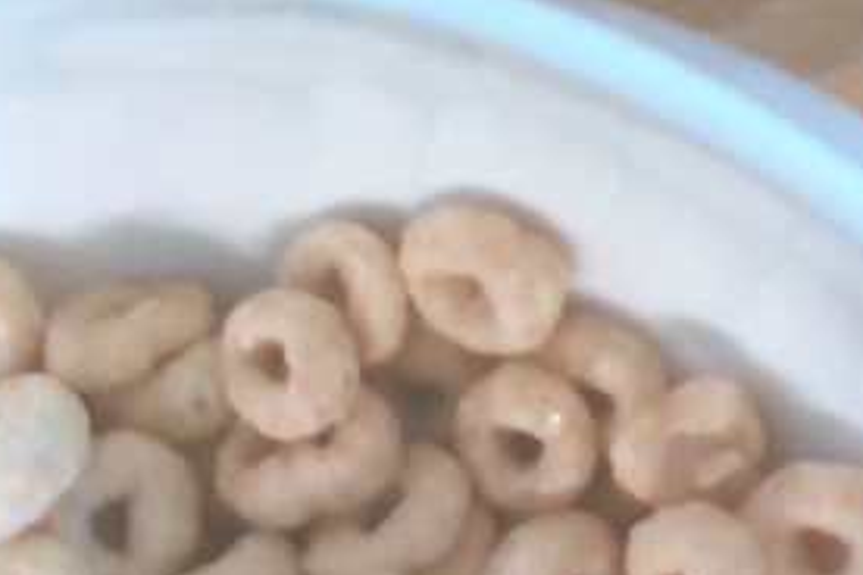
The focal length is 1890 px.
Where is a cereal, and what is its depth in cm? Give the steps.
Position in the image: (523, 420)
Endpoints: (526, 364), (526, 514)
Size in the image = 514 - 364 = 150 px
Real size ≈ 1.2 cm
Depth = focal length · real size / size in the image = 1890 · 1.2 / 150 = 15.1 cm
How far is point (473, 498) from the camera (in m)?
0.155
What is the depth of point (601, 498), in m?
0.153
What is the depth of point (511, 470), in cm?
15.2
